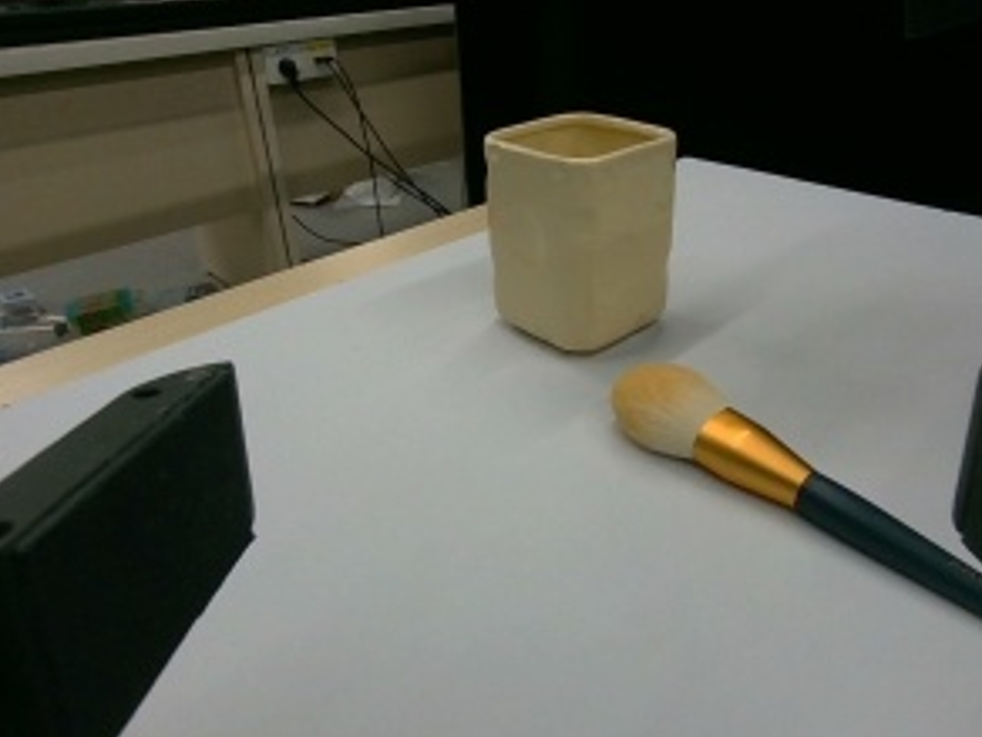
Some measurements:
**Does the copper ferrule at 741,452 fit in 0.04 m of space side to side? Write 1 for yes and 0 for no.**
1

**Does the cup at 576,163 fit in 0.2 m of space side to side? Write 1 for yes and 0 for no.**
1

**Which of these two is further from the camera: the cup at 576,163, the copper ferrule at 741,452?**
Of the pair the cup at 576,163 and the copper ferrule at 741,452, the one farther out is the cup.

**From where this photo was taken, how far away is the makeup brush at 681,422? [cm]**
The makeup brush at 681,422 sits 31.1 cm from the camera.

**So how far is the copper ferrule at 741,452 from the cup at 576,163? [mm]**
As the crow flies, the copper ferrule at 741,452 to the cup at 576,163 is 152 mm.

